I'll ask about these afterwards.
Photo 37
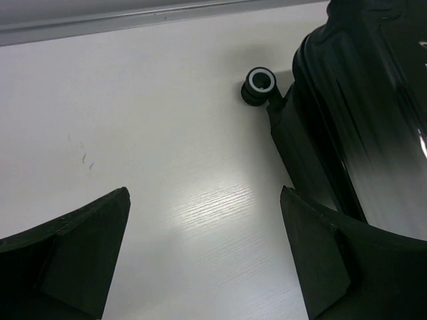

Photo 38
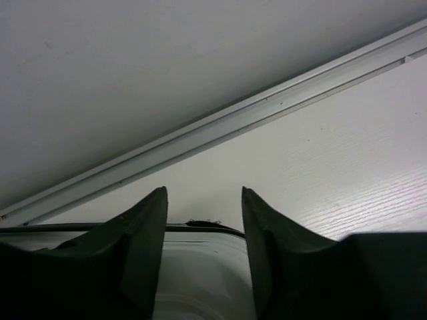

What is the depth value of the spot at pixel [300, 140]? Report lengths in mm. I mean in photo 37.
396

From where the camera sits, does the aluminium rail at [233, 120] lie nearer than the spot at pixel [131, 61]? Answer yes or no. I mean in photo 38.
No.

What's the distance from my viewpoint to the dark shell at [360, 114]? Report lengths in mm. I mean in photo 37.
300

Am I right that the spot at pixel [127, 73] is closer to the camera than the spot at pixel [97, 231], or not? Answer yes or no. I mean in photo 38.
No.

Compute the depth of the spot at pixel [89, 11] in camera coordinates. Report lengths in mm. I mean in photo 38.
228

